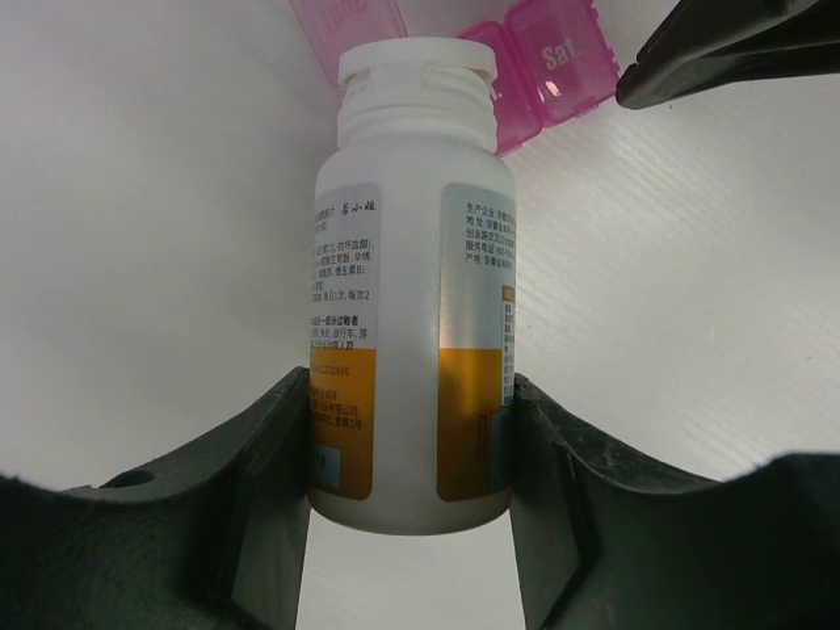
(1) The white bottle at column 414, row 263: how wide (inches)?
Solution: I'd put it at 1.8 in.
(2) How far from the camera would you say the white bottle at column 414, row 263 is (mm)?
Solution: Close to 105 mm.
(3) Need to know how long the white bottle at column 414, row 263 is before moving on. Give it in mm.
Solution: It comes to about 105 mm.
